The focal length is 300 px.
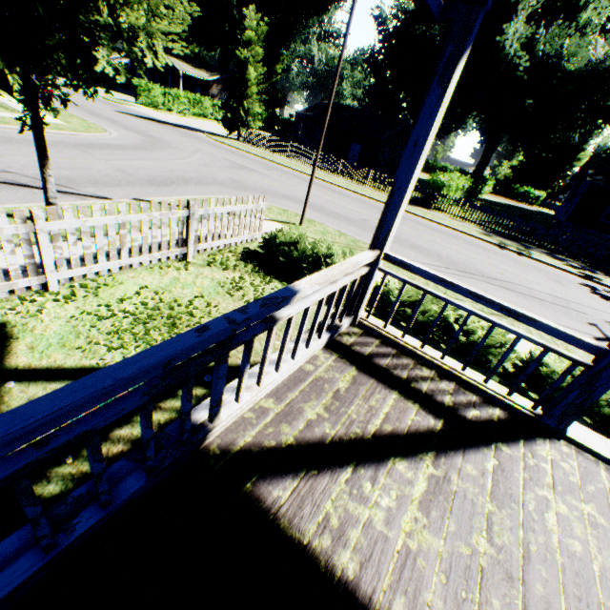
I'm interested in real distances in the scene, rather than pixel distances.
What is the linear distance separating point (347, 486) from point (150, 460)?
1.38m

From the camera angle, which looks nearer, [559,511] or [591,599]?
[591,599]

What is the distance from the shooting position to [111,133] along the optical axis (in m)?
16.4

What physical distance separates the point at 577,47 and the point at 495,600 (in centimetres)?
3866

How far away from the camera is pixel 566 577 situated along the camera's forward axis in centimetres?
211

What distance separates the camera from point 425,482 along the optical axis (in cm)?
245

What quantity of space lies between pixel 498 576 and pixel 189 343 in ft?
8.18

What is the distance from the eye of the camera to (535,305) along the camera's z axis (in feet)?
31.8

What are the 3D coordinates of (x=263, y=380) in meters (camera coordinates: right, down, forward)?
(-0.37, 0.67, 2.70)

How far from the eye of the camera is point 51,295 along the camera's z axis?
4.69 meters

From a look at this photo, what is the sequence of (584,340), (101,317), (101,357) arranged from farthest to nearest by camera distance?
(101,317) → (101,357) → (584,340)

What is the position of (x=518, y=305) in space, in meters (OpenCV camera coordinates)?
(6.56, 0.01, 9.34)

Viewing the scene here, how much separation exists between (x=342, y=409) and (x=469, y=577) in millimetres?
1387

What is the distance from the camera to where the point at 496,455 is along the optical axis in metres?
2.87

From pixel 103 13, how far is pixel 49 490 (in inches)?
290

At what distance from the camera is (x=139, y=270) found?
587cm

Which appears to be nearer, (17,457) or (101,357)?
(17,457)

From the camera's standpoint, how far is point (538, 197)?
49.8 metres

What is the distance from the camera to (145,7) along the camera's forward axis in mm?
5453

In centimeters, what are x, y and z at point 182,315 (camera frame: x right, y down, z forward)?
(-203, 17, 506)

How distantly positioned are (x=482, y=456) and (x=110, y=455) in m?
3.55

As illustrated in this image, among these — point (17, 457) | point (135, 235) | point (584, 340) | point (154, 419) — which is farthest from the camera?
point (135, 235)

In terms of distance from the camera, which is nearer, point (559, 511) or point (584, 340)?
point (559, 511)
